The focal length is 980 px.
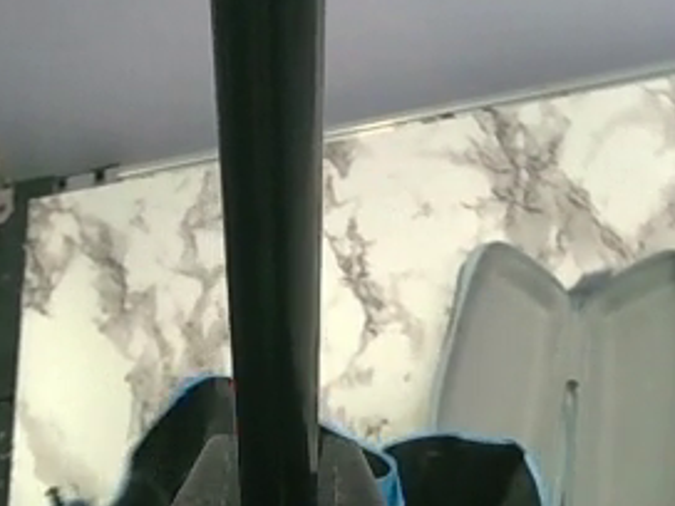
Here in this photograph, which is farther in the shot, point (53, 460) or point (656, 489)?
point (53, 460)

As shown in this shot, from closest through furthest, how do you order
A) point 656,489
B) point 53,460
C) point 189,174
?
point 656,489 < point 53,460 < point 189,174

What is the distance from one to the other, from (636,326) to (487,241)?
11.8 centimetres

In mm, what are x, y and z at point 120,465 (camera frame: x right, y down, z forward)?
(-126, 123, 555)

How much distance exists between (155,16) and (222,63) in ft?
2.131

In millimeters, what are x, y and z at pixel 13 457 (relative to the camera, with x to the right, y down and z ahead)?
(-192, 122, 569)

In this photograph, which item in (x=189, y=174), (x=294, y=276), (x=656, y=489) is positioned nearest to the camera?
(x=294, y=276)

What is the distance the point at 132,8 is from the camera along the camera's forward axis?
0.689 m

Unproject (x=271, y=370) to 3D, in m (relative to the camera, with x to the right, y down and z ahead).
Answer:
(-0.006, 0.011, 0.092)

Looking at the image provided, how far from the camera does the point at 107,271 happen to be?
66.4cm

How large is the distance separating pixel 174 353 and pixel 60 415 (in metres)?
0.078

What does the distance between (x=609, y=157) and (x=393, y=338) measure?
0.689 feet

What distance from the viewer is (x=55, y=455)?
566 millimetres

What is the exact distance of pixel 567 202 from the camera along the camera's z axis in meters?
0.654

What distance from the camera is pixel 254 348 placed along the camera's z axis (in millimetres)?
91

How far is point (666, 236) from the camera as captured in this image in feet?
2.044

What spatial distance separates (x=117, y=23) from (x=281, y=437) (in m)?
0.641

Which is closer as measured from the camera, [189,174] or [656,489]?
[656,489]

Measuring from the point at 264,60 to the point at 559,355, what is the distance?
519 mm

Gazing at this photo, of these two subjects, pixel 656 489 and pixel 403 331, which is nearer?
pixel 656 489

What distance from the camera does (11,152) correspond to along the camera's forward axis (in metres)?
0.763

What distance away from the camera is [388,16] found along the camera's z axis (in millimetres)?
718

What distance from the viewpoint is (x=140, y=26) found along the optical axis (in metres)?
0.699
